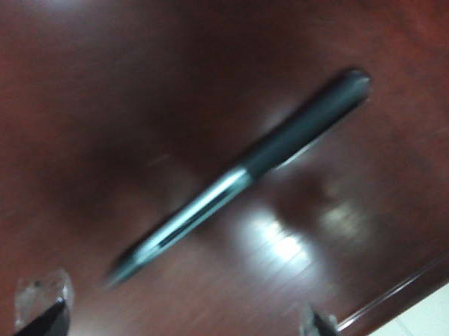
Laterally, the black pen at x=248, y=169 lies away from the gripper tips by 2.2 cm to the right.
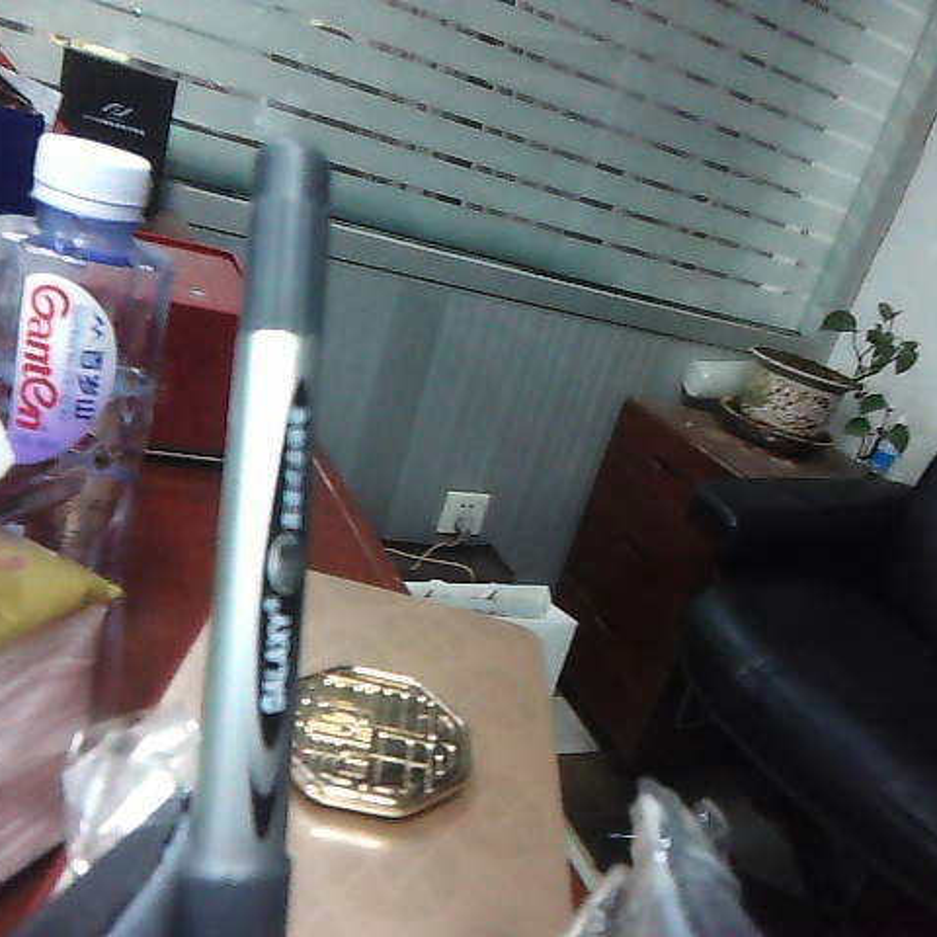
Laterally, the grey-black pen at x=260, y=547 lies away from the gripper tips by 1.3 cm to the left.
